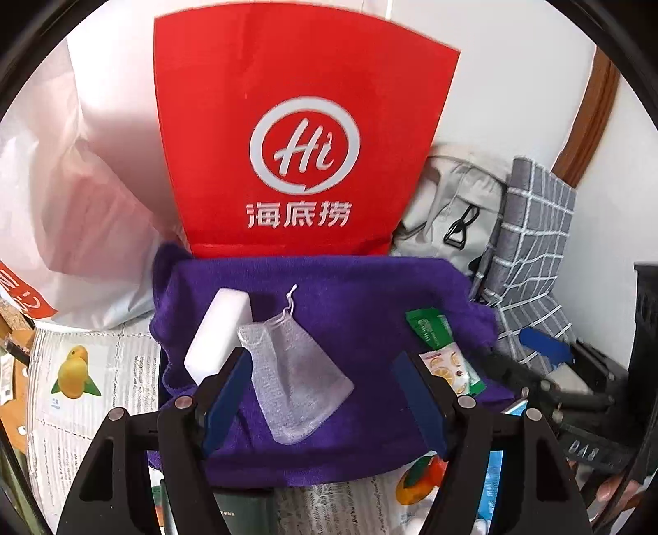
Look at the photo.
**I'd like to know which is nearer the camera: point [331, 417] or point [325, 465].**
Point [325, 465] is closest.

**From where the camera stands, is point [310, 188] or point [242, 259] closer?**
Point [310, 188].

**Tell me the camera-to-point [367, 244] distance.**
It's 10.8 inches away.

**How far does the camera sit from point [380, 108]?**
That's 6.0 inches.

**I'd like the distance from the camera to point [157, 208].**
Around 10.7 inches.

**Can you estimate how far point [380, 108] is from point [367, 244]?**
Just about 5.9 inches.

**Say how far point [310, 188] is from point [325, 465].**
Best guess: 8.8 inches.

